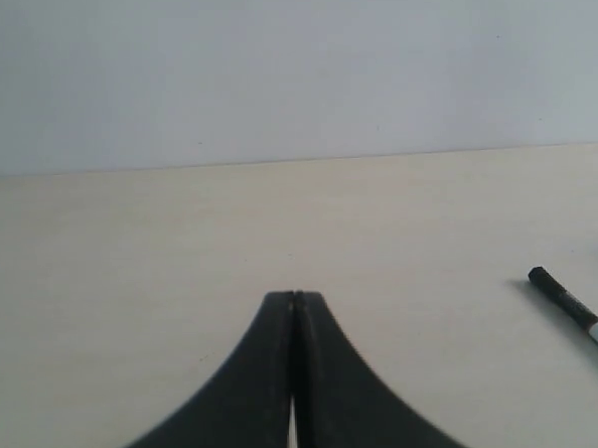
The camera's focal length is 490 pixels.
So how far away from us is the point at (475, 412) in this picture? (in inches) 13.8 inches.
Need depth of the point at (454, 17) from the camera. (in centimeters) 61.4 centimeters.
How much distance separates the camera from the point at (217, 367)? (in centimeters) 38.2 centimeters.
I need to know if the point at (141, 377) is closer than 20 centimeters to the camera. No.
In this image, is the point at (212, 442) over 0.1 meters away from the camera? No.
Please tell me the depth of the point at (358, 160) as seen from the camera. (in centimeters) 69.6 centimeters.
